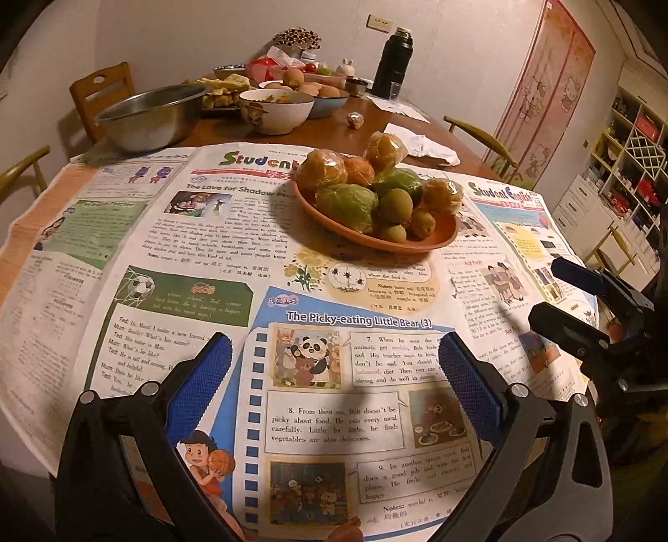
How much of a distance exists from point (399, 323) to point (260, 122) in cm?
31.6

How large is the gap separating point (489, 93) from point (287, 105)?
1568 mm

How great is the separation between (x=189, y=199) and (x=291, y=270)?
0.13 meters

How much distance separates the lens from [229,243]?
0.18 meters

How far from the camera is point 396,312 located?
0.17 meters

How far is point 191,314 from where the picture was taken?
0.14 meters

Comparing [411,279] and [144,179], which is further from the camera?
[144,179]

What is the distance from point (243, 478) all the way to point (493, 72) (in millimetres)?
1855

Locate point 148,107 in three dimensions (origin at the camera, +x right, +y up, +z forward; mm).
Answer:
(-315, 270, 287)

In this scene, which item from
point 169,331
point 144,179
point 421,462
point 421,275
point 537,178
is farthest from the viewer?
point 537,178

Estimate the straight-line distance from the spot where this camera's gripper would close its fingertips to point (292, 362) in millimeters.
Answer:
31

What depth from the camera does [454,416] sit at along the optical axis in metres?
0.13

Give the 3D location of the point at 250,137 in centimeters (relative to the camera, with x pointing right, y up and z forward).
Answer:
(-12.0, 18.7, 32.7)

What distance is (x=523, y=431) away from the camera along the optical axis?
45 millimetres

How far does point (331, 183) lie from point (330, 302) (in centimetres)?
10.0

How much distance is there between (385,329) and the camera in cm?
16.2

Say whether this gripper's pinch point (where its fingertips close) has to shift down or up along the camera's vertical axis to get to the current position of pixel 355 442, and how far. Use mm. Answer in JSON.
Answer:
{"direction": "down", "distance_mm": 58}

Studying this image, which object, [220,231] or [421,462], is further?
[220,231]

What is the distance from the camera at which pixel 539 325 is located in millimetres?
107

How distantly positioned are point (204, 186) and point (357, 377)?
0.22 metres

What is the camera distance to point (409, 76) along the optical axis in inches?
40.18

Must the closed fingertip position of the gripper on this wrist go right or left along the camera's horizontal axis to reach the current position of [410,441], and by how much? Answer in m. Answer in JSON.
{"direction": "right", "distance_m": 0.043}

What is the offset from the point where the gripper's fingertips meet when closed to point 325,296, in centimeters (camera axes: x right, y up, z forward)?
(-0.5, 1.5, 4.1)

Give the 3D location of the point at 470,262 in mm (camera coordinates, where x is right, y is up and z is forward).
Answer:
(136, 3, 230)

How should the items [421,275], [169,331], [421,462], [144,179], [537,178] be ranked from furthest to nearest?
[537,178], [144,179], [421,275], [169,331], [421,462]

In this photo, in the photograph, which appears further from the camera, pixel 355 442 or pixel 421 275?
pixel 421 275

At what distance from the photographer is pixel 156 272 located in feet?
0.51
